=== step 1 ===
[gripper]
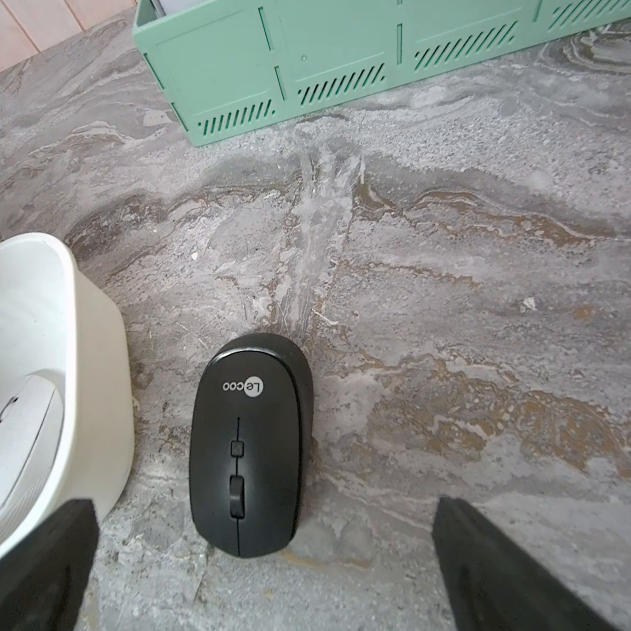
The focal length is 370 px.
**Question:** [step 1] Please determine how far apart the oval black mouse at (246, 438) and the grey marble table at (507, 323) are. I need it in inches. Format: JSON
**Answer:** {"value_in": 5.5}

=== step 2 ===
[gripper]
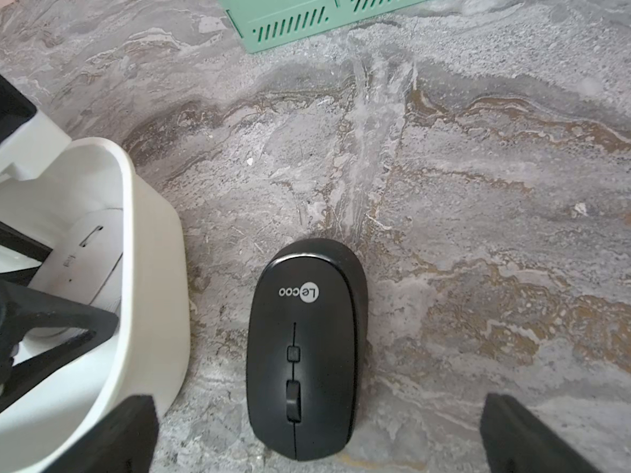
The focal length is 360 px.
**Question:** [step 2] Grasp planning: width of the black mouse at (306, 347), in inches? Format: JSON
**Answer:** {"value_in": 2.3}

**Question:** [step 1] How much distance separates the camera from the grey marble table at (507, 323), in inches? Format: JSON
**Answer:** {"value_in": 7.3}

